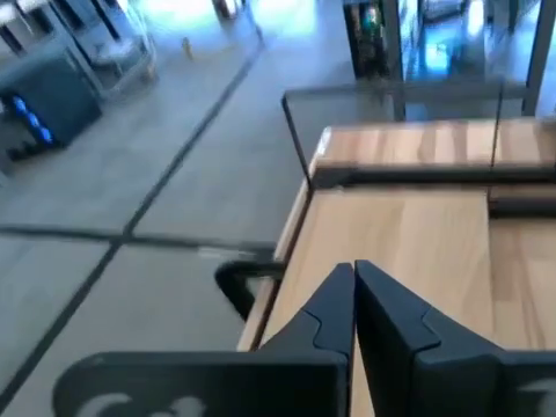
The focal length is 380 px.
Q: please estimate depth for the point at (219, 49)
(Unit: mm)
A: 3249 mm
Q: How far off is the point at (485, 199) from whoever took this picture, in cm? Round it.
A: 37 cm
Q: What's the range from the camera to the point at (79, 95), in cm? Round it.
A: 278 cm
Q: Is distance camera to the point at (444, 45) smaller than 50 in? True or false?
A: False
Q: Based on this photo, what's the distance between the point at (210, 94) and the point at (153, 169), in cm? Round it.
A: 79 cm
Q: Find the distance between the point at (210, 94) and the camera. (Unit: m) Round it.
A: 2.70 m
